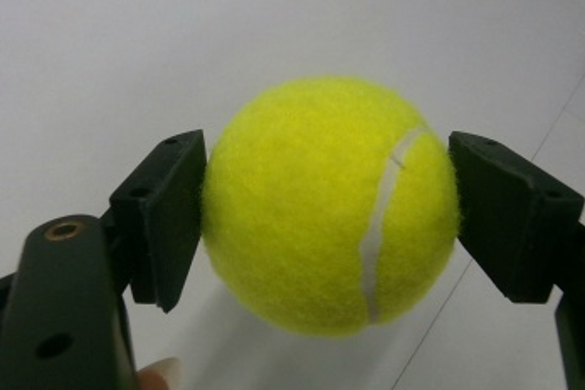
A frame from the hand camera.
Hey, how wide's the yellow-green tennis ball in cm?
around 6.6 cm
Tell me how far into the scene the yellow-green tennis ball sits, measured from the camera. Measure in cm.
around 8.0 cm
